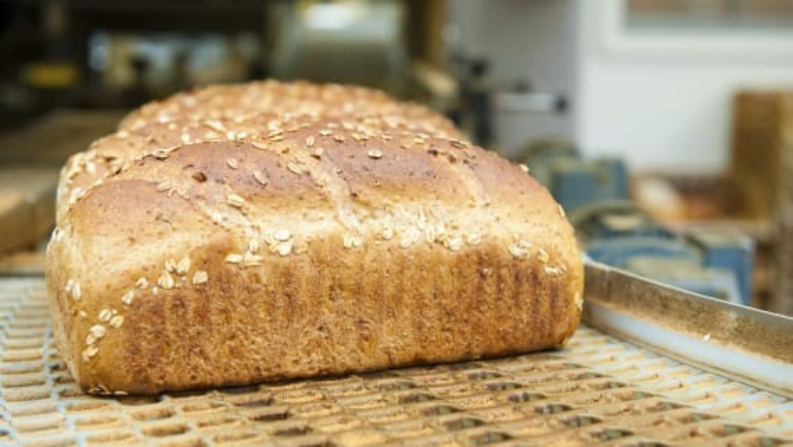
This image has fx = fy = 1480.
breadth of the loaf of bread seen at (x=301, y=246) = 142 mm
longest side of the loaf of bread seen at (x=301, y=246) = 260 mm
